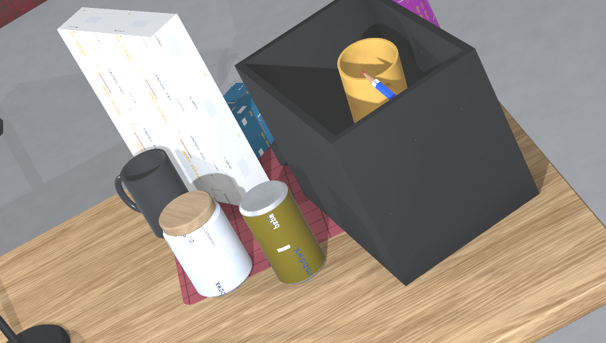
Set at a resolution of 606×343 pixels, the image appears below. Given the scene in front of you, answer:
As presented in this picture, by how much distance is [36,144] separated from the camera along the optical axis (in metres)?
4.703

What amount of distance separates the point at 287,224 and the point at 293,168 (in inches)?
6.75

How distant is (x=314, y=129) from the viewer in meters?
1.856

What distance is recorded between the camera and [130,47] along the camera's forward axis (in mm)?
2122

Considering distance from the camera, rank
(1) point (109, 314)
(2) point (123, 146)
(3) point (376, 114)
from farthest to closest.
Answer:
(2) point (123, 146) → (1) point (109, 314) → (3) point (376, 114)

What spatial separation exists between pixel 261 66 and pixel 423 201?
0.315 m

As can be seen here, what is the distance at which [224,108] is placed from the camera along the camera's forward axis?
7.108ft

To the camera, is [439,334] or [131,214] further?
[131,214]

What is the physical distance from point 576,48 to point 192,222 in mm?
2057

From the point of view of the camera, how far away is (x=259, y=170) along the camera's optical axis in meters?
2.223

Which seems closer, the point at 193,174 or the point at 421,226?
the point at 421,226

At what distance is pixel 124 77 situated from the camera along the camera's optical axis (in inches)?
86.19

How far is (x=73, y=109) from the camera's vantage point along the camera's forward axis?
15.695 ft

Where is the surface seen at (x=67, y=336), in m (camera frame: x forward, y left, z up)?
(2.133, 0.310, -0.217)

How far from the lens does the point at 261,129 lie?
7.570 ft

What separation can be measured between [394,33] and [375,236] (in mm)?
299

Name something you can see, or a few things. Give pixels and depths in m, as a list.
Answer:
- can (282,232): 1.977 m
- box (164,97): 2.156 m

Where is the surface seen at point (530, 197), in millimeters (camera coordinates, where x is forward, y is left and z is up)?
(1955, -275, -31)
